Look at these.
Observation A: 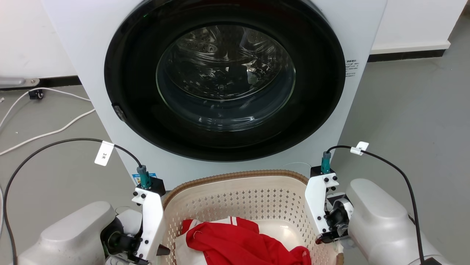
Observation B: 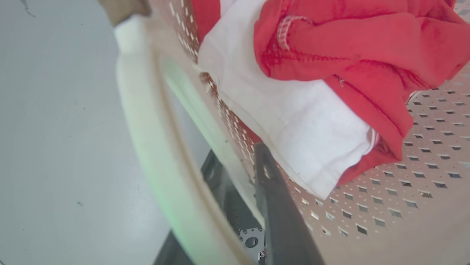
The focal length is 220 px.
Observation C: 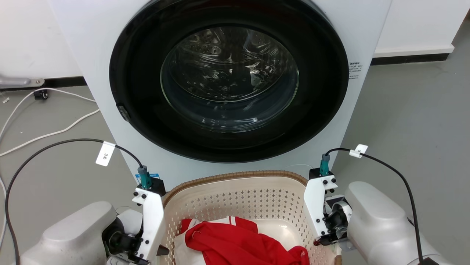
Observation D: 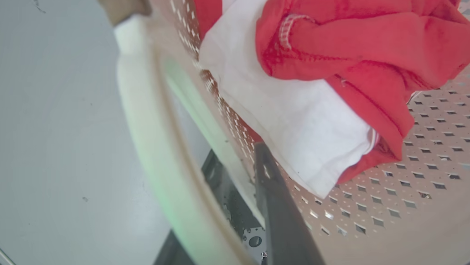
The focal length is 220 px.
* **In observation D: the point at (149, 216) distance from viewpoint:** 522 mm
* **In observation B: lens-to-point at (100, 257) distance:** 522 mm
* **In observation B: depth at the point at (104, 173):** 482 mm
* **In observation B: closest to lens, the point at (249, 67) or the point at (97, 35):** The point at (249, 67)
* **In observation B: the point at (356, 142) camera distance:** 160 mm
